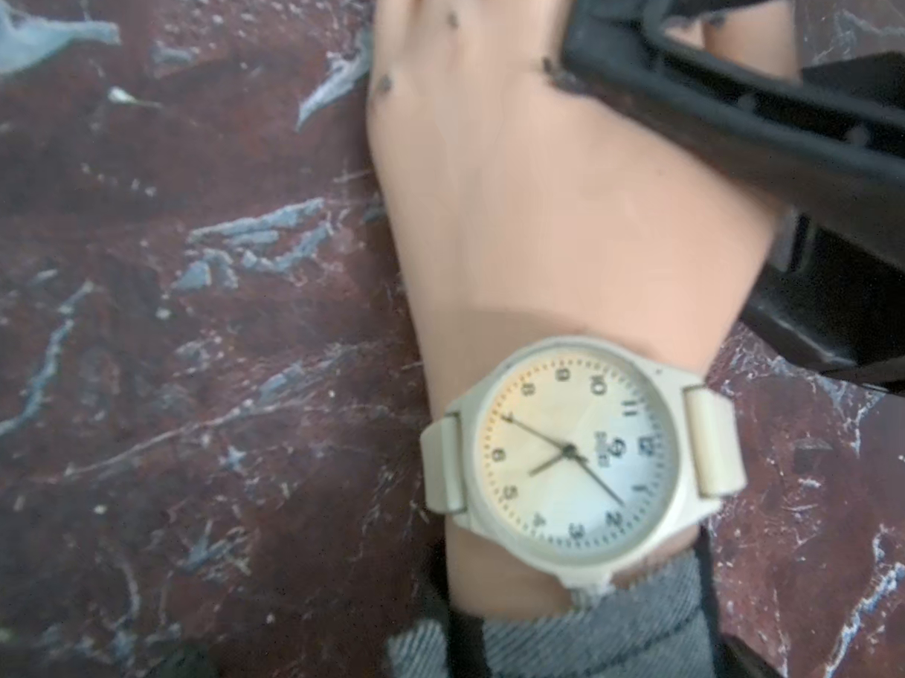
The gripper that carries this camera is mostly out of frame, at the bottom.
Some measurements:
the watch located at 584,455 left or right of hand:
Right
